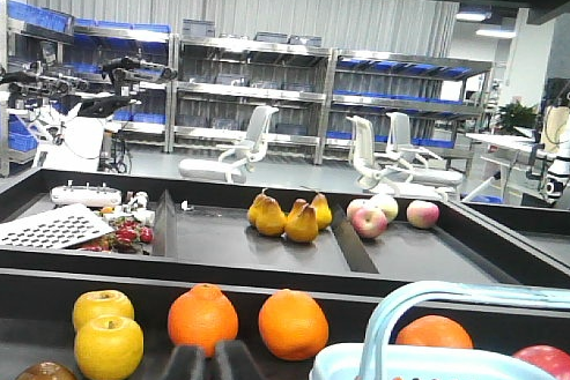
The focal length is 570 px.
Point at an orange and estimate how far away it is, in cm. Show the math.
Position in the image: (293, 321)
Endpoints: (293, 290), (293, 359)
Size in the image = 359 - 290 = 69 px
Real size ≈ 9.1 cm
Distance = focal length * real size / size in the image = 570 * 9.1 / 69 = 75.2 cm
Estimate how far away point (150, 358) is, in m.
0.743
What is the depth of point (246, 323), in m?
0.832
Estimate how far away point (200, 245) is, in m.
1.234
